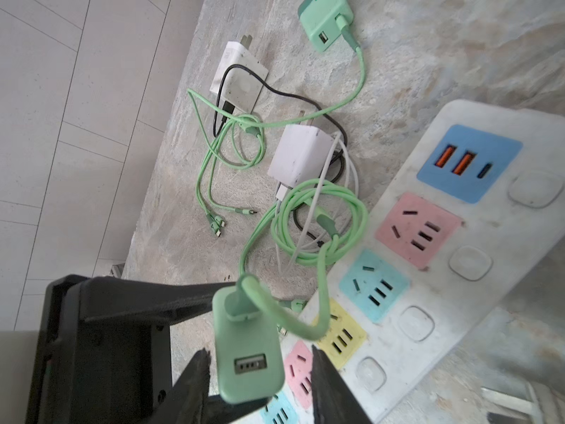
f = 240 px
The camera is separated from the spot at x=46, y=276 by 0.488 metres.
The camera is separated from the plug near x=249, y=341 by 0.089 metres.
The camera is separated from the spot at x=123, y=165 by 0.533 metres.
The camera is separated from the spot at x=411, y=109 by 0.201 metres.
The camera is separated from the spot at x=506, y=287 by 0.126 metres.
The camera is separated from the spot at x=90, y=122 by 0.470 metres.
